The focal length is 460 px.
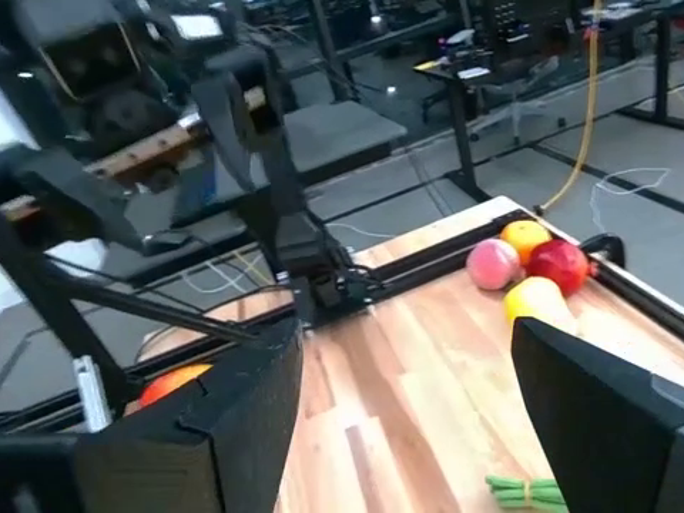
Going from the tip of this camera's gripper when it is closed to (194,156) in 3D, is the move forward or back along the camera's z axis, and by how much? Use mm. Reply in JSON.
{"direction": "forward", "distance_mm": 183}

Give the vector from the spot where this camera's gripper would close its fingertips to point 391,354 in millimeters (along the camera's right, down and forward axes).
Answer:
(54, 121, 549)

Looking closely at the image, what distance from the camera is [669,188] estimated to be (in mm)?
2286

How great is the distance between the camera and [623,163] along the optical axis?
8.737 feet

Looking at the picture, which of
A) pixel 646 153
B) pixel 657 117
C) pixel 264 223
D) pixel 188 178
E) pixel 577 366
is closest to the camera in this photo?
pixel 577 366

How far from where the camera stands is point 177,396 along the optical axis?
69 mm

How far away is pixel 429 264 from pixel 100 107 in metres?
0.607

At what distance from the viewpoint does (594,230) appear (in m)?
2.196

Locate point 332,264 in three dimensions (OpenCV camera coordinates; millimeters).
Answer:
(-13, 12, 737)

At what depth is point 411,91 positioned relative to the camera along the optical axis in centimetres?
373.0

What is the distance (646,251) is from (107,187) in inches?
88.27

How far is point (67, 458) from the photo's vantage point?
0.118ft

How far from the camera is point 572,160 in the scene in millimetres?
2904

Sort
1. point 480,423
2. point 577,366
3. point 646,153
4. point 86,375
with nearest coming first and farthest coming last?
point 577,366 < point 480,423 < point 86,375 < point 646,153

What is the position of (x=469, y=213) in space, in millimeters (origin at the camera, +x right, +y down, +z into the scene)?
(257, -87, 912)

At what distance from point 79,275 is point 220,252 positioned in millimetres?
425

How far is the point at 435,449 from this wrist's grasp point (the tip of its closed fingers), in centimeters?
45.1

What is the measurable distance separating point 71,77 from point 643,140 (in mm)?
3358

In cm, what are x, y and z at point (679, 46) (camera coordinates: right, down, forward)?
(277.2, -173.1, 359.5)

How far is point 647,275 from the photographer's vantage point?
1.825 meters

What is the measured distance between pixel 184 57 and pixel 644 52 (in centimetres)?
481.1

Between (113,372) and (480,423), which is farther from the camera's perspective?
(113,372)

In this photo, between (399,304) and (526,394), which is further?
(399,304)

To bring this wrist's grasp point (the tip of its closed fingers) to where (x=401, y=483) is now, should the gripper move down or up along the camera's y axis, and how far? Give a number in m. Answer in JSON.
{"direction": "down", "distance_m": 0.222}

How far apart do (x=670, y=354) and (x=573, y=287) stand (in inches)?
5.65

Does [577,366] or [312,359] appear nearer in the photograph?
[577,366]

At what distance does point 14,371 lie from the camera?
2.763m
